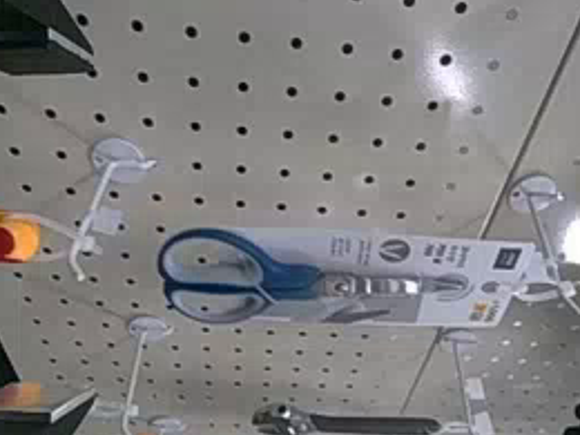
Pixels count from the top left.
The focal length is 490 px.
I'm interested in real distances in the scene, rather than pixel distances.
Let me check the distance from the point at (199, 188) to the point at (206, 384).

I get 9.8 inches.

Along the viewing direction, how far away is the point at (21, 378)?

Looks like 19.1 inches.

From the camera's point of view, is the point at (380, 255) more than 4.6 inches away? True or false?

True.

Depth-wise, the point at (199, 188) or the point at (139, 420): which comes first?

It's the point at (199, 188).

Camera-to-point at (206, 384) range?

Roughly 19.5 inches.

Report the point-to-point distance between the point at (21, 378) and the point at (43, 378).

Looks like 0.8 inches.

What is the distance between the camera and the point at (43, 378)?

Looks like 19.1 inches.

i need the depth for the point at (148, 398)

20.1 inches or so.

